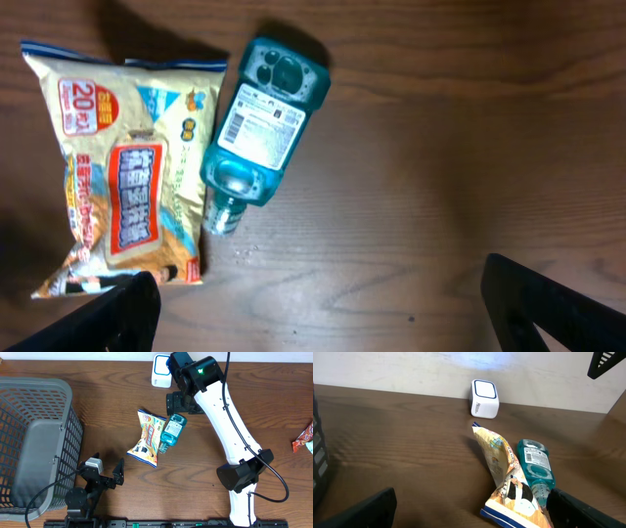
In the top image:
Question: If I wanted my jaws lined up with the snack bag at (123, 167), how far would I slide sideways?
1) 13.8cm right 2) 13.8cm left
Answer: 2) 13.8cm left

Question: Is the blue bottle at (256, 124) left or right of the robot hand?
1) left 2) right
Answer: 1) left

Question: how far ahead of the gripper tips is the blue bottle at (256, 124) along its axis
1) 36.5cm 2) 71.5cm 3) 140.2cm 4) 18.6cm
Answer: 4) 18.6cm

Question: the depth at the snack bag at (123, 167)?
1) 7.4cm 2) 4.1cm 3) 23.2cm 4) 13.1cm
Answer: 3) 23.2cm

